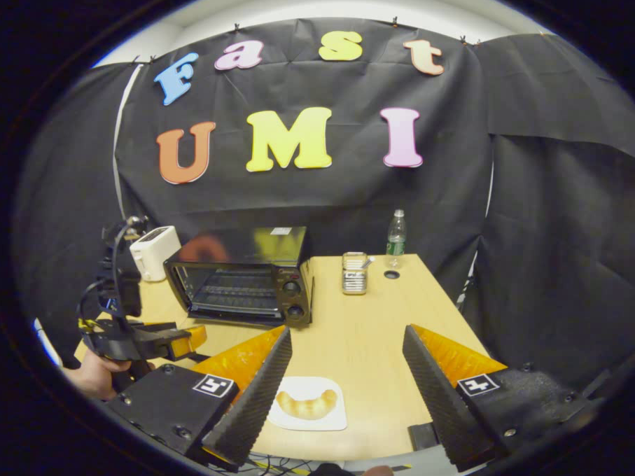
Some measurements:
Operator: What depth does the camera see the point at (278, 295) at? (Unit: centimetres) A rough figure will do. Spell it out.
Robot: Forty-seven centimetres
Operator: Using depth, how far is the point at (278, 295) from the point at (207, 261)? (Unit: centimetres) A rough figure will do. Spell it out.
Robot: Eighteen centimetres
Operator: What is the depth value of the point at (267, 114)? (Unit: centimetres) A rough figure will do. Spell it out.
Robot: Eighty-one centimetres
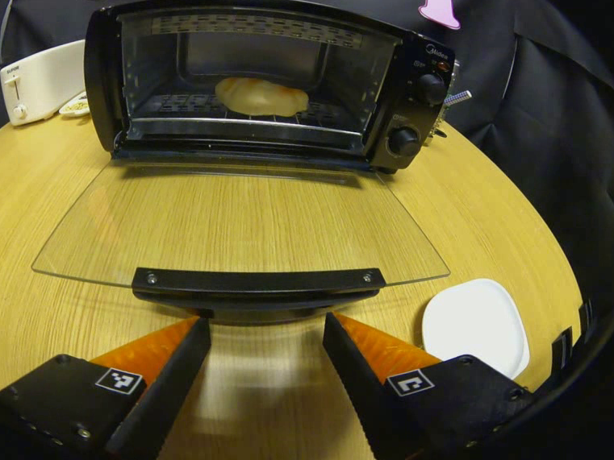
Operator: What depth does the camera see the point at (375, 265) at? (Unit: centimetres) A rough figure will do. Spell it out.
Robot: Nineteen centimetres
Operator: Using depth, how far is the point at (375, 265) from the point at (169, 255)? (Unit: centimetres) A rough figure will do. Spell it out.
Robot: Fifteen centimetres
Operator: What is the depth value of the point at (296, 166)? (Unit: centimetres) A rough figure will do. Spell it out.
Robot: Twenty-three centimetres
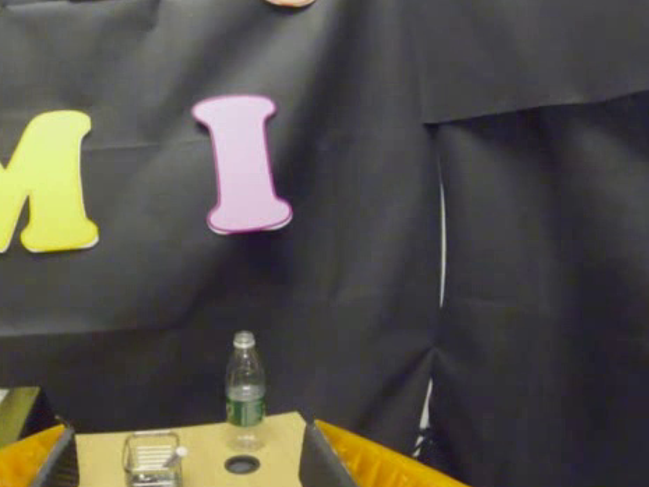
Operator: What depth does the camera see the point at (17, 293) at? (Unit: centimetres) A rough figure will do. Spell it out.
Robot: Seventy centimetres
Operator: Using depth, how far is the point at (4, 169) from the point at (441, 256)? (Unit: centimetres) A rough figure will do. Spell it out.
Robot: Ninety-eight centimetres
Operator: What is the depth value of the point at (441, 256)? (Unit: centimetres) A rough figure will do. Spell it out.
Robot: One hundred six centimetres
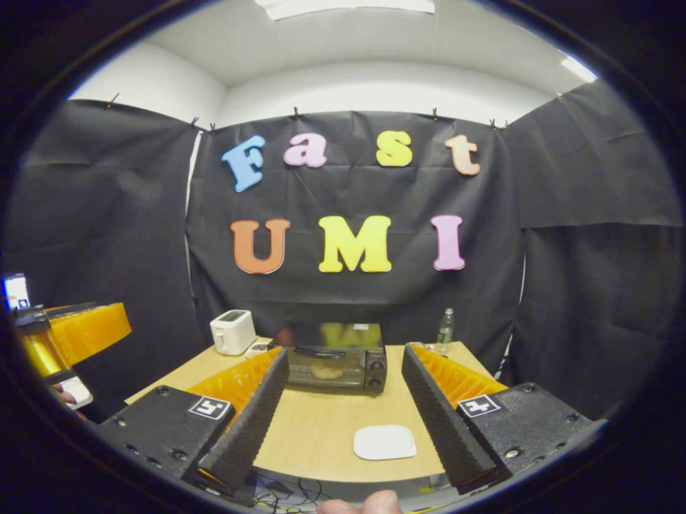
Operator: What depth does the camera see the point at (397, 175) at? (Unit: centimetres) A rough figure will do. Spell it out.
Robot: One hundred eleven centimetres
Operator: Using depth, how far is the point at (406, 323) from the point at (486, 264)? (Unit: centimetres) A rough figure will do. Spell it out.
Robot: Fifty-six centimetres
Operator: What is the depth value of the point at (486, 264)? (Unit: centimetres) A rough figure will do. Spell it out.
Robot: One hundred five centimetres
